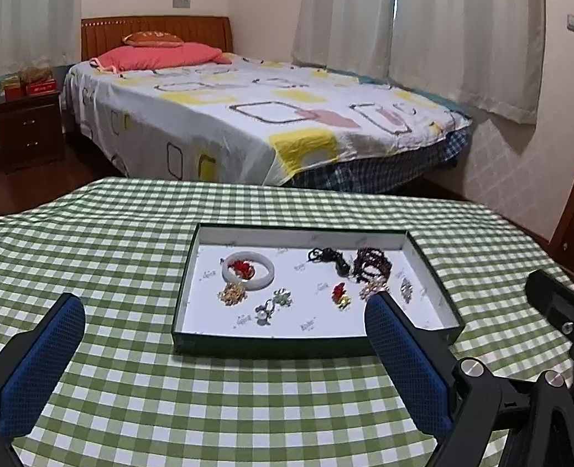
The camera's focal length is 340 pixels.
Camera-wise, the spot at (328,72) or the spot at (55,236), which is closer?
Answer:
spot at (55,236)
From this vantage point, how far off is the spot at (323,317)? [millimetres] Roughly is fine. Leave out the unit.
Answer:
408
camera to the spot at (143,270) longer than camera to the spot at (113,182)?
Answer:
No.
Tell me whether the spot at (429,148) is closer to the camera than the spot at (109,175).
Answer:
Yes.
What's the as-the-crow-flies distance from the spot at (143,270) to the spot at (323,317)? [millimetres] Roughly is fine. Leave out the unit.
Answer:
245
